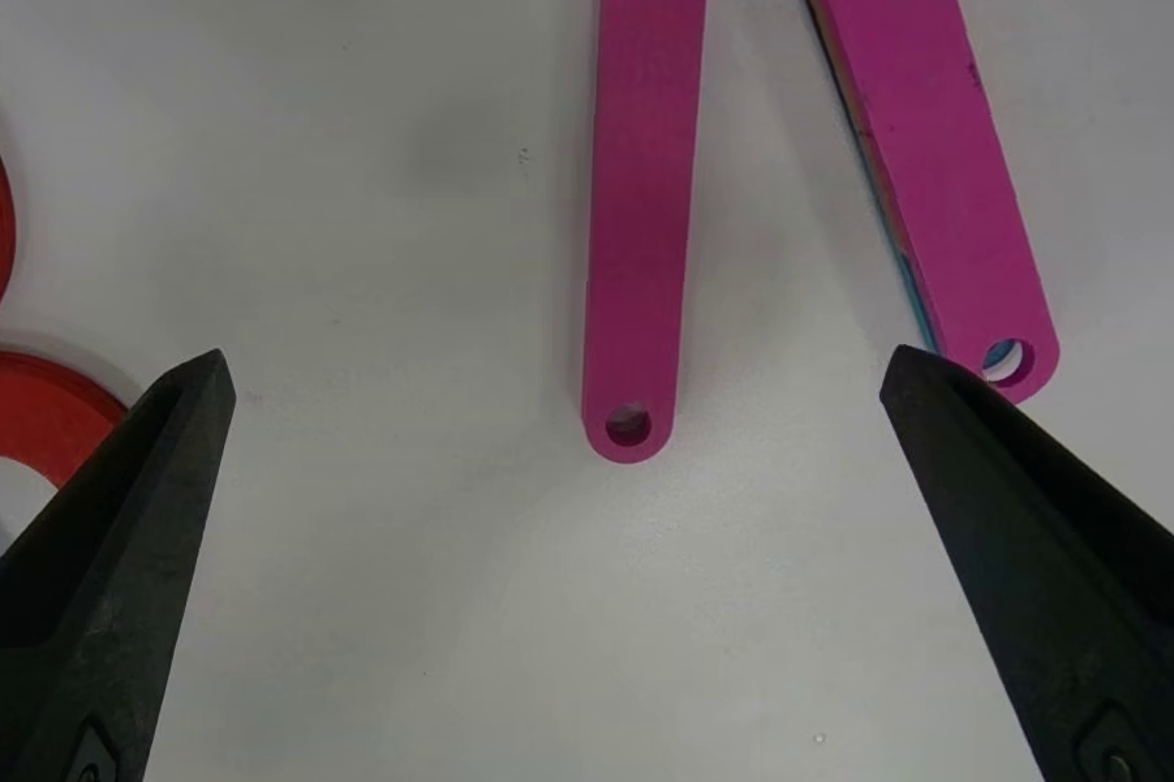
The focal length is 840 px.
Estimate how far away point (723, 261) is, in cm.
16.4
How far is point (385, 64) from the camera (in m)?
0.153
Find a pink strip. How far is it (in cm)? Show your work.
Pixel: (650, 28)
Edge pixels: (591, 201), (689, 206)
Apparent span = √((689 - 591)² + (206 - 201)²) = 98 px
Real span ≈ 1.8 cm
Depth = focal length · real span / apparent span = 840 · 1.8 / 98 = 15.4 cm
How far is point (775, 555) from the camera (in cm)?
18.5
